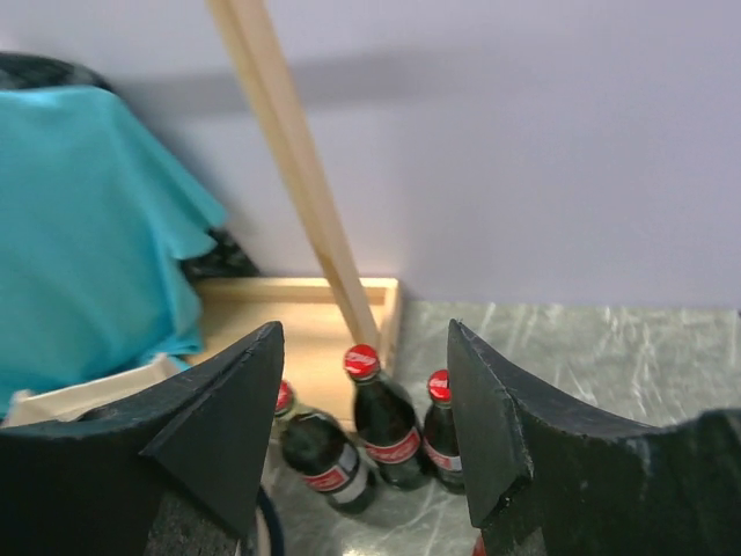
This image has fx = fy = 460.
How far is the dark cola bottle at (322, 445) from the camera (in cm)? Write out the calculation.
Real size ≈ 5.3 cm
Opposite edges: (298, 471), (340, 428)
Size in the image = √((340 − 298)² + (471 − 428)²) = 60 px
Depth = focal length × real size ÷ size in the image = 460 × 5.3 ÷ 60 = 40.6 cm
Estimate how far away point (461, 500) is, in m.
0.53
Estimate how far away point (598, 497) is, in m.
0.05
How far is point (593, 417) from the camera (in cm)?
7.3
